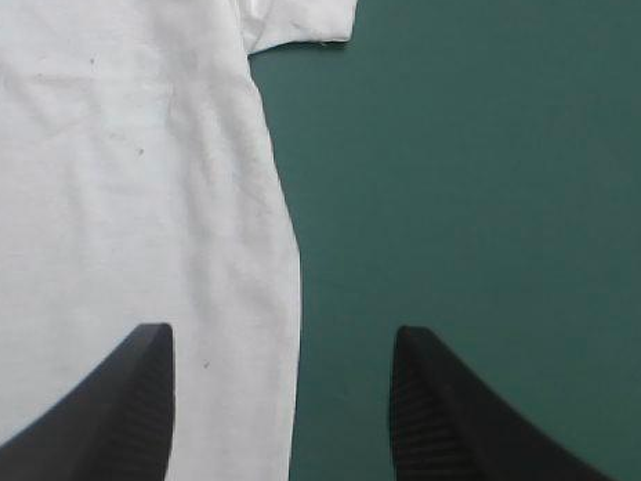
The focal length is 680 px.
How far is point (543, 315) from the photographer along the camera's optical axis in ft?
1.161

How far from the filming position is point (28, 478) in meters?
0.072

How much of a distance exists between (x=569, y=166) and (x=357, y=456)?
0.602 ft

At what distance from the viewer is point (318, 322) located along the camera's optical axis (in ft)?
1.111

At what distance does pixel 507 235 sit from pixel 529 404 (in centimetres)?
8.2

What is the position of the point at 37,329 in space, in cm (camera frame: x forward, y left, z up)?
(31.7, 13.2, -4.2)

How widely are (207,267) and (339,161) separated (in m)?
0.086

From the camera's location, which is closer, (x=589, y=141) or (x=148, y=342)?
(x=148, y=342)

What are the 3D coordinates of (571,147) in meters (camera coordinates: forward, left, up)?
(0.367, -0.131, 0.049)

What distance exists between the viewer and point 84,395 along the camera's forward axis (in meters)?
0.092

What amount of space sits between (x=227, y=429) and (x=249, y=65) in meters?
0.179

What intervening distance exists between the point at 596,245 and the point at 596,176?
36 mm

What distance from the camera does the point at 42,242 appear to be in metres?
0.323

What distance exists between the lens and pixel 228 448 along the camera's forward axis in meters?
0.325

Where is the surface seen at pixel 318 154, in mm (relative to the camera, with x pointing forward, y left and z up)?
(349, 1, 45)

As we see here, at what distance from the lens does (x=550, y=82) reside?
1.216 ft

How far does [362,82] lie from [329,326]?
12.8 cm

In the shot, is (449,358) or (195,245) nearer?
(449,358)

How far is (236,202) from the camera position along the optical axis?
339 mm

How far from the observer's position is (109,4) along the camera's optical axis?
341 millimetres

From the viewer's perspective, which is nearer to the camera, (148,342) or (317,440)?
(148,342)
